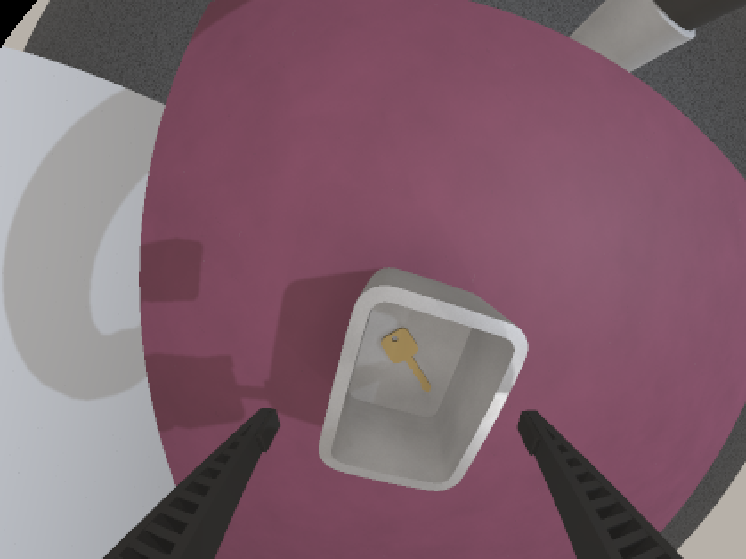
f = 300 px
- The gripper must shift which way to line up with the surface at column 431, row 374, left or right?
- right
- Report the distance the key @ column 405, row 353 lies ahead of the fingertips along the gripper's heading. (Unit: millimeters)
- about 74 mm
- Camera view: the surface at column 460, row 371 left or right of the gripper?
- right
- Is the gap between the fingertips and the bin @ column 394, row 397 smaller than 50 mm? Reply YES or NO.
- NO
